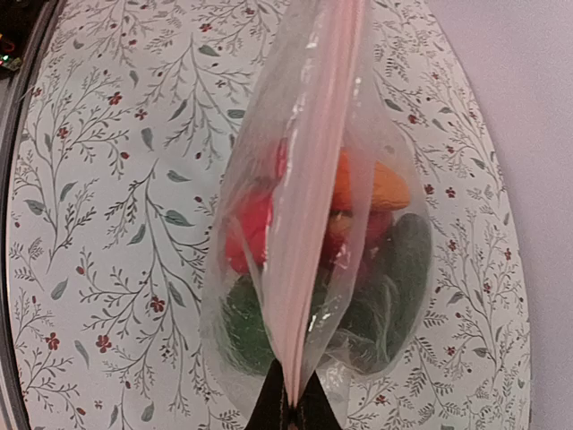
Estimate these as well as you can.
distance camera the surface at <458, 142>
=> ~410 mm.
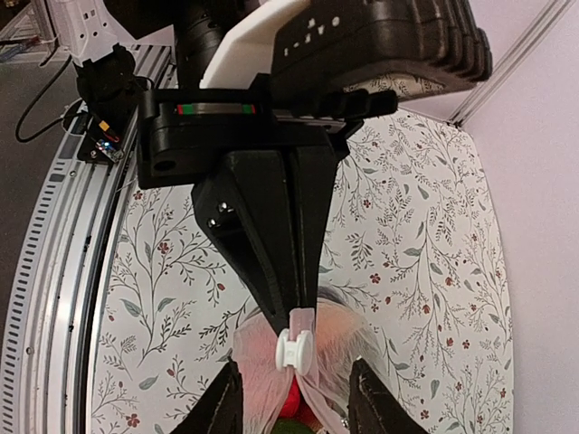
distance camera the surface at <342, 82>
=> ~63 mm.
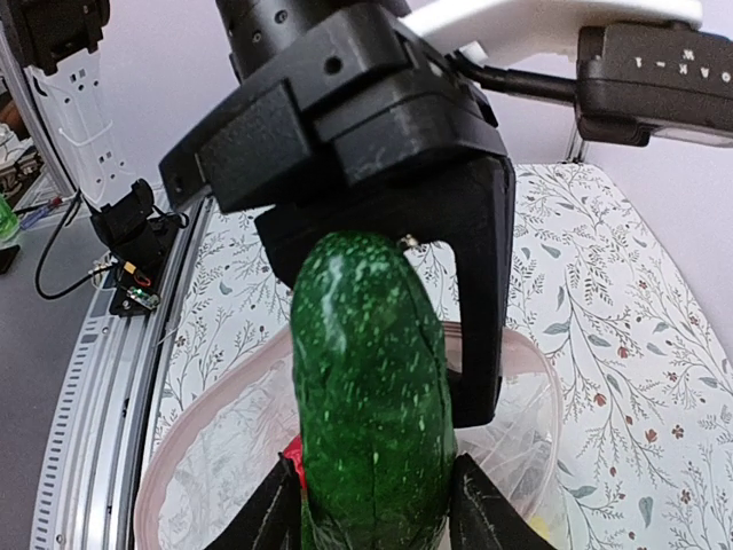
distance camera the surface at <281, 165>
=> ~65 mm.
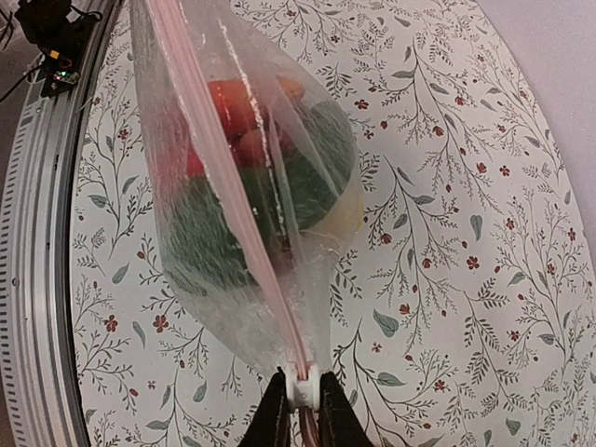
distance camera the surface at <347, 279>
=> ~318 mm.
